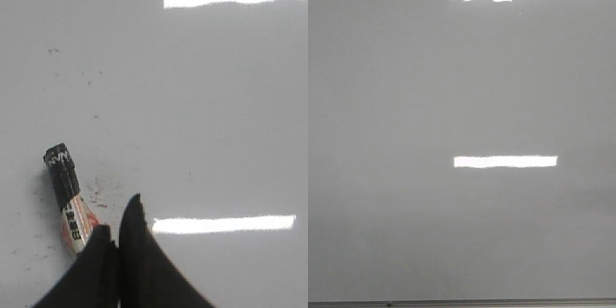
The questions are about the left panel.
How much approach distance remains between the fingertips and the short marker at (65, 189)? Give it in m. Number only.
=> 0.190
